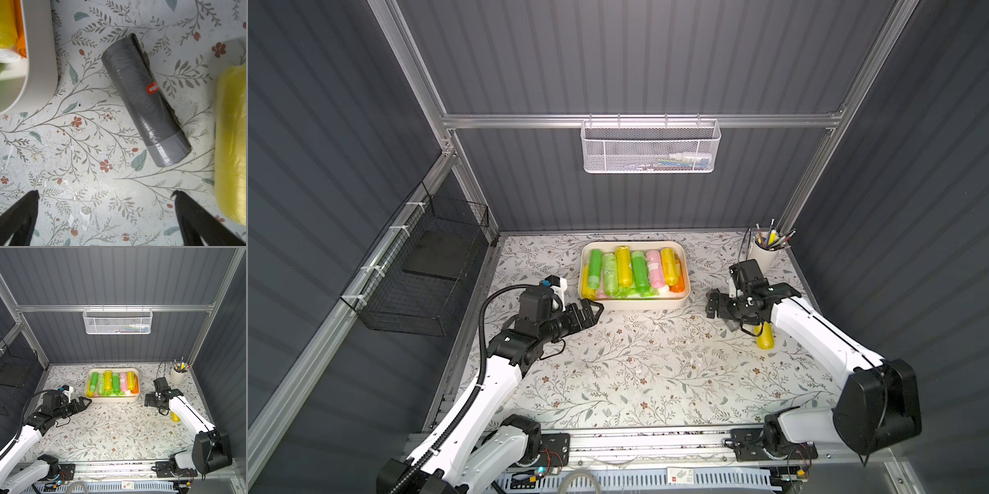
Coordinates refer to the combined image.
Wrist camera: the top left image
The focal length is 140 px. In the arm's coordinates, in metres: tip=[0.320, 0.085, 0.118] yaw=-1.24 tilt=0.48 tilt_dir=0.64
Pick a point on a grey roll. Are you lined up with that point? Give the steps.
Grey roll: pixel (144, 99)
Spot straight below the gripper: (120, 157)
Gap right in the image ≈ 0.030 m
Gap up in the image ≈ 0.073 m
Image right, in the arm's axes = (cos(yaw), sin(yaw)) = (cos(-1.24), sin(-1.24)) = (0.325, -0.946)
Image up, in the arm's axes = (-sin(yaw), cos(yaw)) = (0.946, 0.325)
Move = gap right × image right + gap up × image up = 0.030 × (0.325, -0.946) + 0.073 × (0.946, 0.325) = (0.079, -0.005) m
New position = tip + move = (0.320, 0.085) + (0.079, -0.005) = (0.399, 0.080) m
Distance to move = √(0.079² + (-0.005)²) = 0.079 m
Lined up (within 0.02 m)? 0.079 ≥ 0.02, so no
